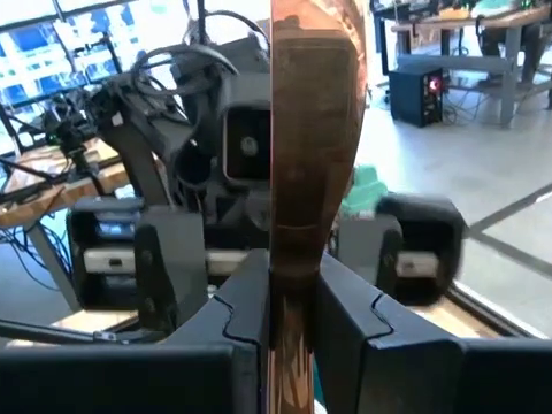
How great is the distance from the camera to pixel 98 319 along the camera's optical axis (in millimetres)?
739

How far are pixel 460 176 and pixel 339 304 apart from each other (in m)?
2.916

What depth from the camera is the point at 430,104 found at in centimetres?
353.4

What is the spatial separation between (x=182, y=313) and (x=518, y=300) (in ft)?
6.111

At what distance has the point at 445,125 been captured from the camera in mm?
3503

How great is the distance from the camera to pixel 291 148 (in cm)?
7.3

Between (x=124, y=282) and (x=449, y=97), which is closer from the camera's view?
(x=124, y=282)

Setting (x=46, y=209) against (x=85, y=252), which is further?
(x=46, y=209)

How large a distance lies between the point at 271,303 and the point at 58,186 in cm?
170.3

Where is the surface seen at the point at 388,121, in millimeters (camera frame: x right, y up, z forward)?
(1155, 889, 3926)

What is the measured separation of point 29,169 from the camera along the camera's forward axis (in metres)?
1.599

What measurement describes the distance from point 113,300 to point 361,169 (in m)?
0.430

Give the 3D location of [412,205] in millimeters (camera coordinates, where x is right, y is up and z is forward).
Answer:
(65, 1, 181)

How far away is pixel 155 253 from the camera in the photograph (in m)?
0.160

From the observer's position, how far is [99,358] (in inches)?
1.30

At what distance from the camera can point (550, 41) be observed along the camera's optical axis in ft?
10.336

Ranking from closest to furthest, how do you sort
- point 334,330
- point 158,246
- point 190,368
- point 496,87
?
point 190,368 → point 334,330 → point 158,246 → point 496,87

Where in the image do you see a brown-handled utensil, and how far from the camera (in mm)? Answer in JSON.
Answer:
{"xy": [311, 137], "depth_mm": 72}
